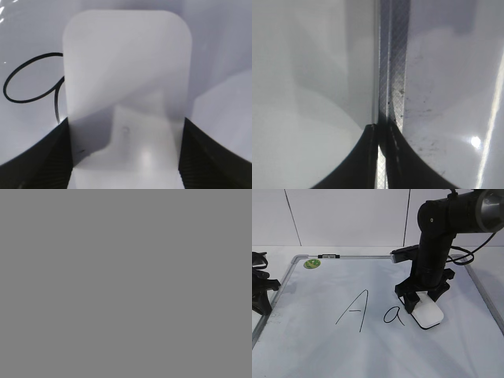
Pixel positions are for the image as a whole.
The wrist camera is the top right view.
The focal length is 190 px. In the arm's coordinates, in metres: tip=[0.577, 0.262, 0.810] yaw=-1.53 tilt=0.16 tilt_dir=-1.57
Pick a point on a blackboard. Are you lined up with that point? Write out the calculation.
Blackboard: at (475, 142)
Spot straight below the gripper: (380, 136)
Gap right in the image ~ 0.066 m
Gap up in the image ~ -0.010 m
Image right, in the arm's axes = (cos(yaw), sin(yaw)) = (cos(-1.53), sin(-1.53)) = (0.041, -0.999)
Image up, in the arm's axes = (-sin(yaw), cos(yaw)) = (0.999, 0.041)
Move = gap right * image right + gap up * image up = 0.066 * (0.041, -0.999) + (-0.010) * (0.999, 0.041) = (-0.007, -0.066) m
New position = tip + move = (0.577, 0.262) + (-0.007, -0.066) = (0.570, 0.196) m
Distance to move = sqrt((-0.007)**2 + (-0.066)**2) = 0.066 m
Lined up (within 0.02 m)? 0.066 >= 0.02, so no
